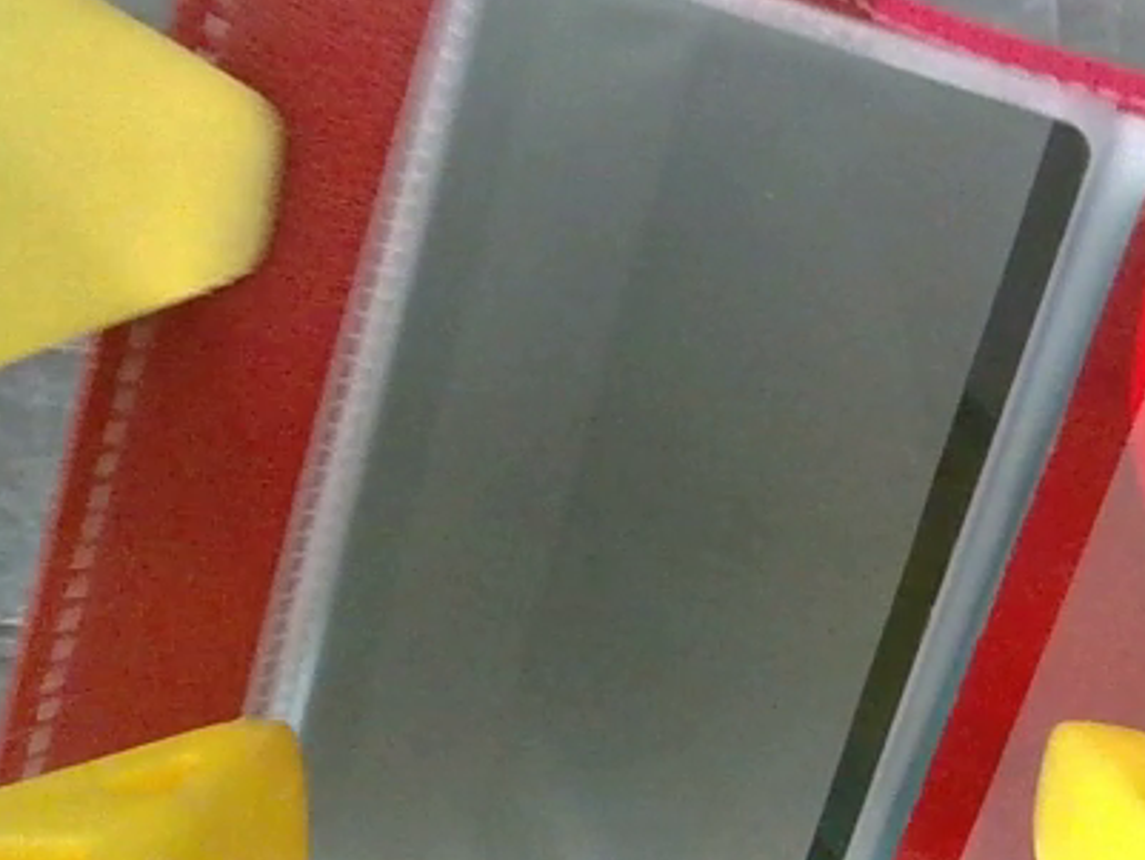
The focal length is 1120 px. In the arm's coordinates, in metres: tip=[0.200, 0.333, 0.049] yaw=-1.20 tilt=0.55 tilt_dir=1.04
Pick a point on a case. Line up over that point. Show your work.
Case: pixel (766, 387)
Spot straight below the gripper: (718, 727)
Error right in the picture: about 0.005 m
Error up in the picture: about 0.032 m
Picture right, in the arm's axes = (cos(yaw), sin(yaw)) = (cos(-1.20), sin(-1.20)) = (0.362, -0.932)
Picture up, in the arm's axes = (-sin(yaw), cos(yaw)) = (0.932, 0.362)
Move = error right * picture right + error up * picture up = 0.005 * (0.362, -0.932) + 0.032 * (0.932, 0.362) = (0.032, 0.007) m
Target = tip + move = (0.200, 0.333) + (0.032, 0.007) = (0.232, 0.340) m
Length of the move = sqrt(0.032^2 + 0.007^2) = 0.033 m
Lined up before moving (within 0.02 m)? 0.033 >= 0.02, so no
